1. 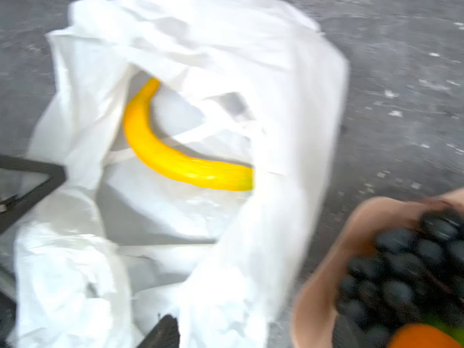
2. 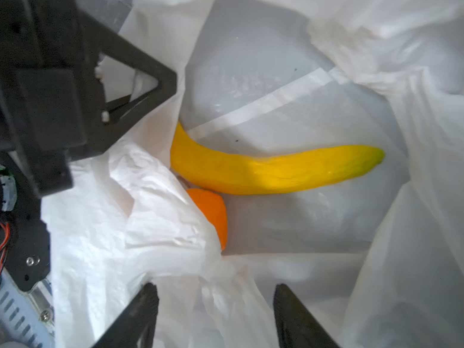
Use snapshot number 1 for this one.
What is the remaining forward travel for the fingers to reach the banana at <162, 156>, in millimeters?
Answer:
approx. 193 mm
